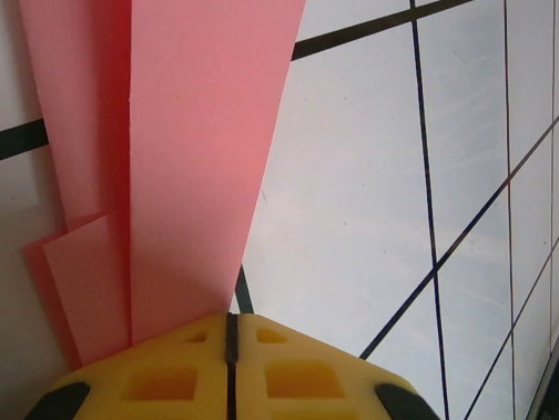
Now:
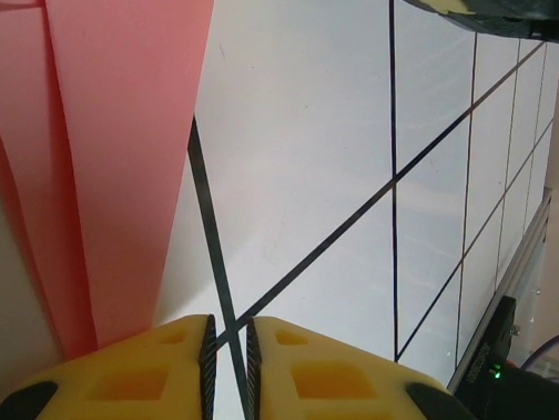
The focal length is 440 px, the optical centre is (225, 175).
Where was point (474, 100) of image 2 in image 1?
[510, 169]
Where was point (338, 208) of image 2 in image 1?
[381, 311]
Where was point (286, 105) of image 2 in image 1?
[326, 227]
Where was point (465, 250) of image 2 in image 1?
[514, 319]
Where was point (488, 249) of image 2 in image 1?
[539, 312]
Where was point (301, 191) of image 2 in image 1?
[343, 304]
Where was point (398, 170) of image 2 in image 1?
[439, 258]
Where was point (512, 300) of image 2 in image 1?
out of view
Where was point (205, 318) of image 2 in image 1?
on the gripper
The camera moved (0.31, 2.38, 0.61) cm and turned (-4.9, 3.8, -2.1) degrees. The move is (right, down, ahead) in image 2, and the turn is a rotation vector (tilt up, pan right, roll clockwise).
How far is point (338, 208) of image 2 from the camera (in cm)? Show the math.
Match in image 1: (381, 311)
Lens distortion: small
Corrected for the turn = (381, 311) rotated by (4.9, -3.8, 2.1) degrees = (342, 273)
Disparity in y = 273 - 208 = 65 px
Pixels from centre = 273 - 175 = 98 px
Depth = (focal length * move down - pixels from centre * move ahead) / disparity = (440 * 2.38 - 98 * 0.61) / 65 = (1047.2 - 59.78) / 65 = 987.42 / 65 = 15.2 cm
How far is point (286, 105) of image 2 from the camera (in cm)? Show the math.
Match in image 1: (326, 227)
Lens distortion: small
Corrected for the turn = (326, 227) rotated by (4.9, -3.8, 2.1) degrees = (294, 192)
Disparity in y = 192 - 105 = 87 px
Pixels from centre = 192 - 175 = 17 px
Depth = (focal length * move down - pixels from centre * move ahead) / disparity = (440 * 2.38 - 17 * 0.61) / 87 = (1047.2 - 10.37) / 87 = 1036.83 / 87 = 11.9 cm
